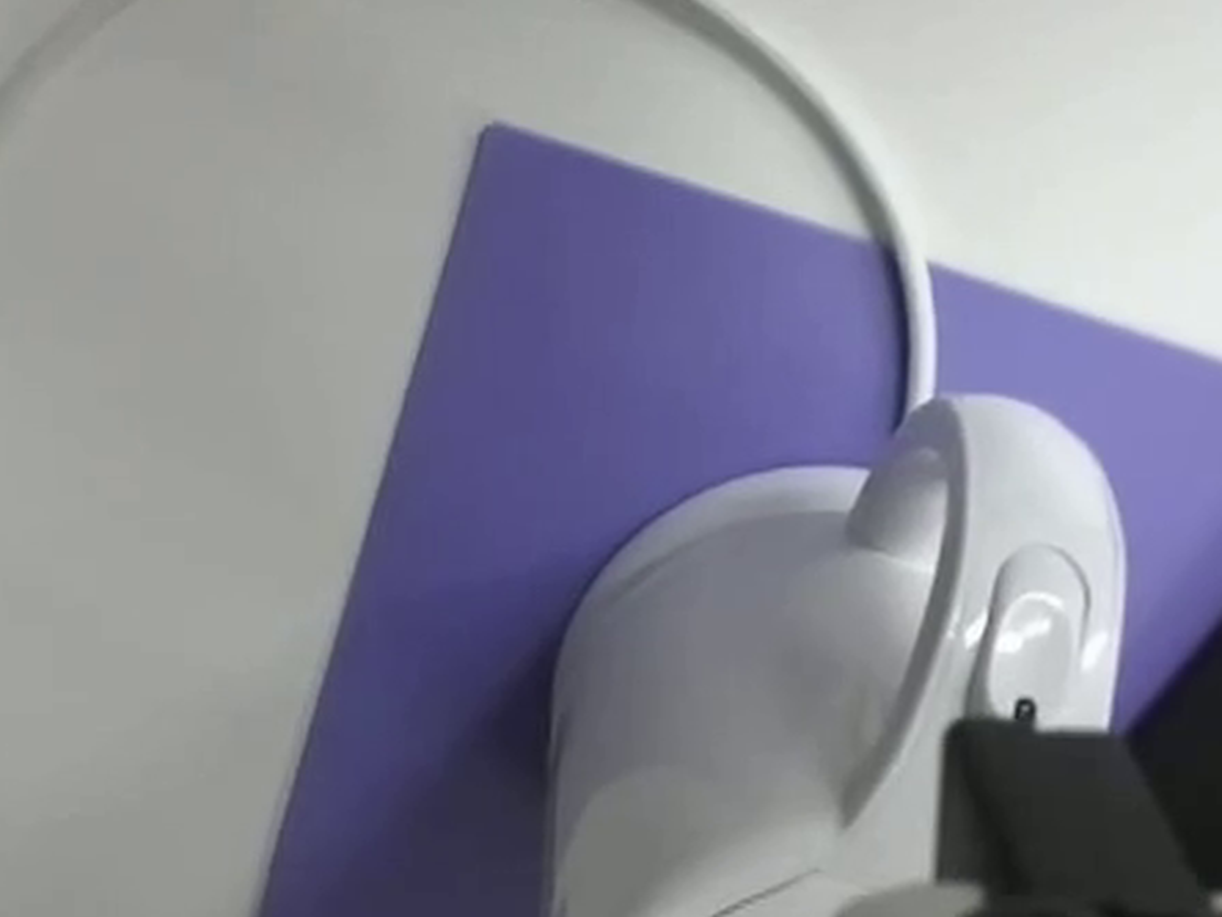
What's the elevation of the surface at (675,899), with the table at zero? 0.175 meters
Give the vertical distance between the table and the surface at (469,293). 0.000 meters
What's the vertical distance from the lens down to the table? 0.478 meters
